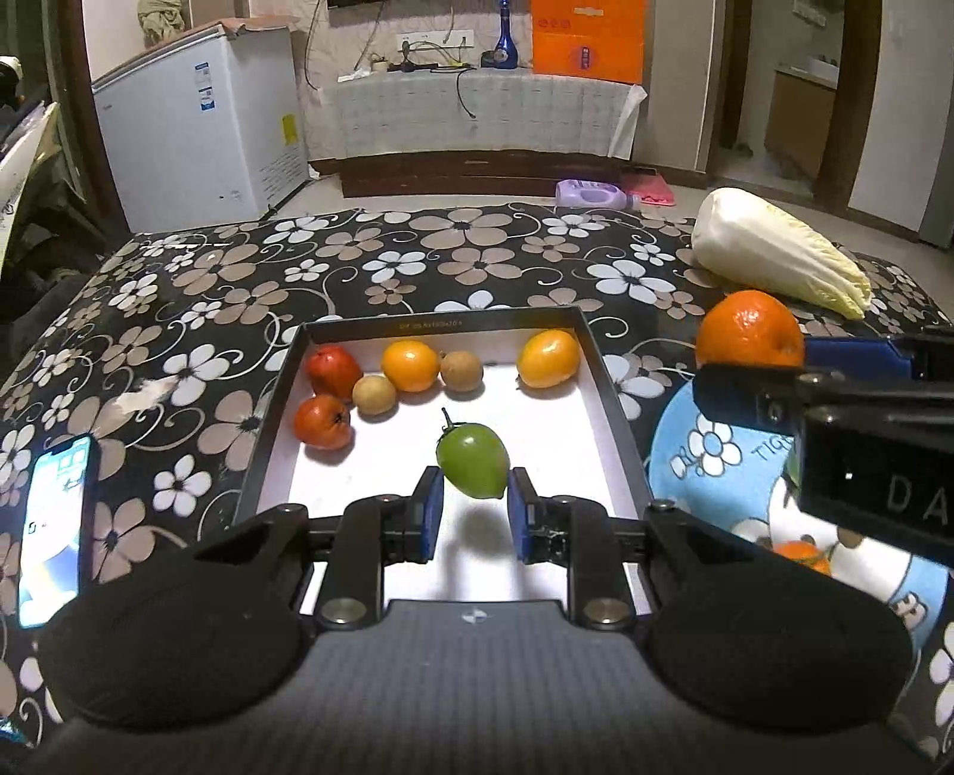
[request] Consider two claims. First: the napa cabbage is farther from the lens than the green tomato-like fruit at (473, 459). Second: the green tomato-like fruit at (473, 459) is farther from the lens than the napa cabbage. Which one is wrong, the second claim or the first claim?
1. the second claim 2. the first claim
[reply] 1.
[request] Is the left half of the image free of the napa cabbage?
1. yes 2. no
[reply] 1.
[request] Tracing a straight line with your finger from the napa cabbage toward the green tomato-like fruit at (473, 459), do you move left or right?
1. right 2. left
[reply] 2.
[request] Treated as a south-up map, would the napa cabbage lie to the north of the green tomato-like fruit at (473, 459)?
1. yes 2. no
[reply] 2.
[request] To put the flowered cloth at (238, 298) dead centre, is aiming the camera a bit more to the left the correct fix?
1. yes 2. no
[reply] 1.
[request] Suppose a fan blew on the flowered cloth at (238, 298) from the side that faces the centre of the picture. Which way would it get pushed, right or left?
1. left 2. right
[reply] 1.
